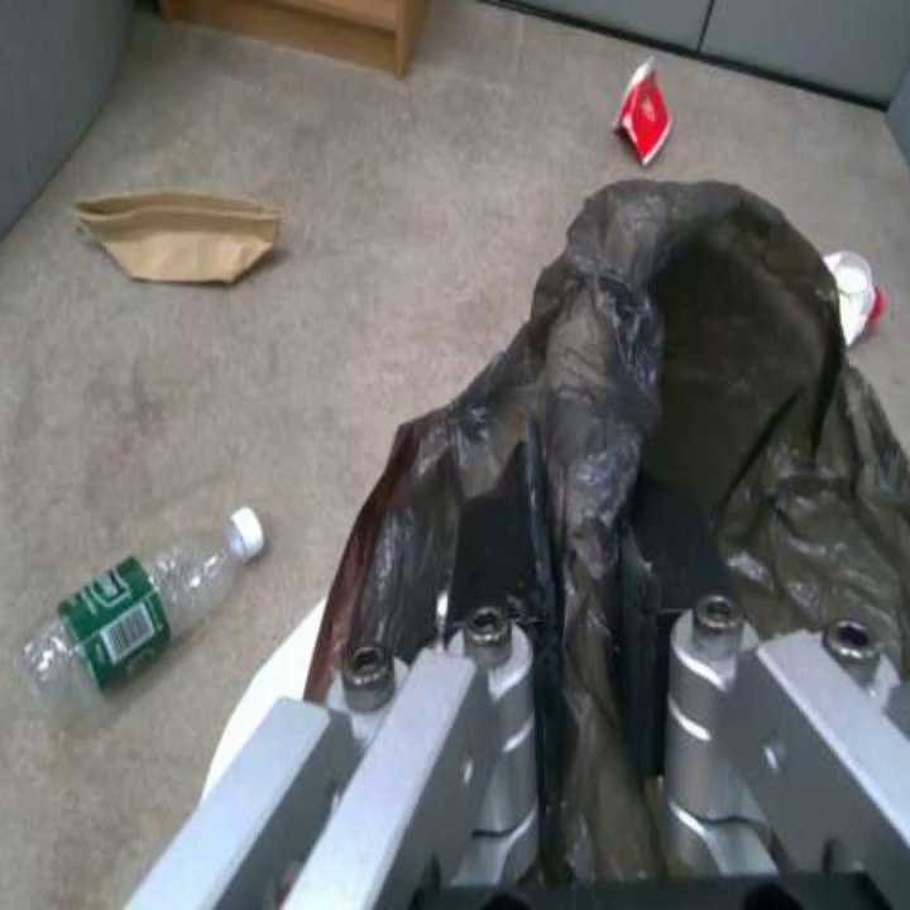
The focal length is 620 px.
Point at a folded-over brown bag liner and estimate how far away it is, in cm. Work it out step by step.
Pixel: (168, 235)
Endpoints: (89, 234), (275, 238)
Apparent span = √((275 − 89)² + (238 − 234)²) = 186 px
Real span ≈ 20.4 cm
Distance from the camera = focal length × real span ÷ apparent span = 620 × 20.4 ÷ 186 = 68.0 cm
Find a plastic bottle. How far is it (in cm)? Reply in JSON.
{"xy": [147, 602], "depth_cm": 47.1}
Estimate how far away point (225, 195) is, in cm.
81.2
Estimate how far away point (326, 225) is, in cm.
81.7
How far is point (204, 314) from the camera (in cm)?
69.8
